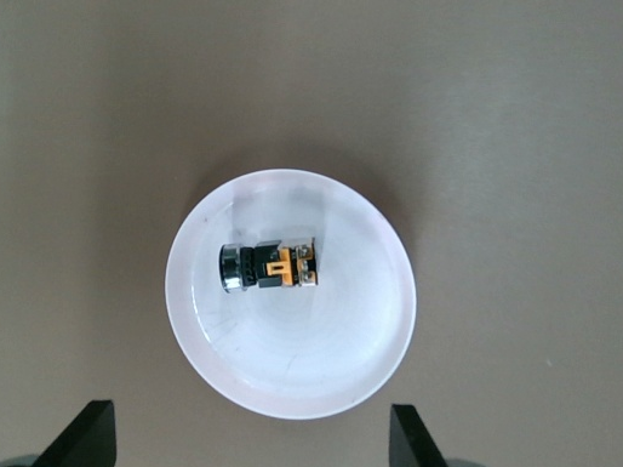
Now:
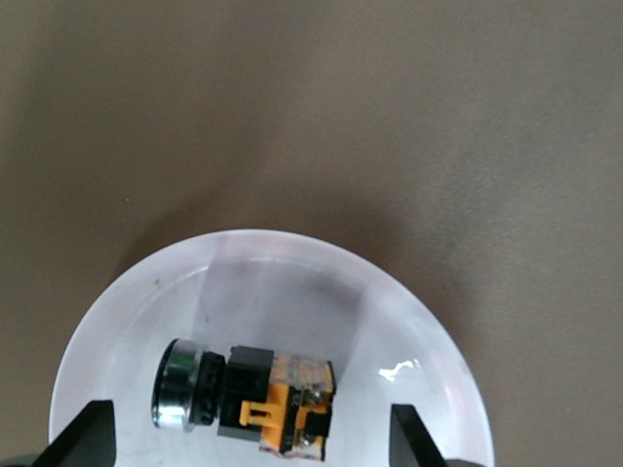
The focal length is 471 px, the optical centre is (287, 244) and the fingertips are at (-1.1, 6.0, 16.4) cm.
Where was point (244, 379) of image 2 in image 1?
[265, 253]
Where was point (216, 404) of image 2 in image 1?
[253, 270]
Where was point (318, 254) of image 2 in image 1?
[291, 177]
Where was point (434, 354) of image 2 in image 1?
[368, 216]
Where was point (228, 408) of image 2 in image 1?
[260, 268]
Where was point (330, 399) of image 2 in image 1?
[313, 251]
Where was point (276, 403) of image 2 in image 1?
[285, 259]
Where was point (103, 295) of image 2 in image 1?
[177, 237]
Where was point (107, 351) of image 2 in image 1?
[188, 269]
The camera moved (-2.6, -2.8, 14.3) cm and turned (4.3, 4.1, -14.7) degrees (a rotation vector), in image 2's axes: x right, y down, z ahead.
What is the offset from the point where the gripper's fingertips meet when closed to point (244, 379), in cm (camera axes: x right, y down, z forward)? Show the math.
Match in image 1: (265, 253)
Lens distortion: small
Without the rotation = (265, 253) rotated by (-4.3, -4.1, 14.7) degrees = (225, 278)
Shift in y = 278 - 379 = -101 px
Pixels from centre = 278 - 244 = 34 px
Depth = (focal length * move down - pixels from centre * move ahead) / shift = (471 * (-2.8) - 34 * 14.3) / (-101) = (-1318.8 - 486.2) / (-101) = -1805 / (-101) = 17.9 cm
Right of the camera = (x - centre x) * depth / focal length = (244 - 287) * 17.9 / 471 = -1.6 cm
Down from the camera = (y - centre y) * depth / focal length = (379 - 244) * 17.9 / 471 = 5.1 cm
Offset = (right, down, depth) - fingertips = (-1.6, 5.1, 17.9) - (-1.1, 6.0, 16.4) = (-0.5, -0.9, 1.5) cm
Would closing now pinch that exact spot? no
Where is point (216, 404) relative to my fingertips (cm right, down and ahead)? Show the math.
Match in image 1: (253, 270)
Lens distortion: small
Without the rotation = (253, 270) rotated by (-4.3, -4.1, 14.7) degrees = (209, 292)
Shift in y = 292 - 404 = -112 px
Pixels from centre = 292 - 244 = 48 px
Depth = (focal length * move down - pixels from centre * move ahead) / shift = (471 * (-2.8) - 48 * 14.3) / (-112) = (-1318.8 - 686.4) / (-112) = -2005.2 / (-112) = 17.9 cm
Right of the camera = (x - centre x) * depth / focal length = (216 - 287) * 17.9 / 471 = -2.7 cm
Down from the camera = (y - centre y) * depth / focal length = (404 - 244) * 17.9 / 471 = 6.1 cm
Offset = (right, down, depth) - fingertips = (-2.7, 6.1, 17.9) - (-1.1, 6.0, 16.4) = (-1.6, 0.1, 1.5) cm
Would closing now pinch that exact spot? no
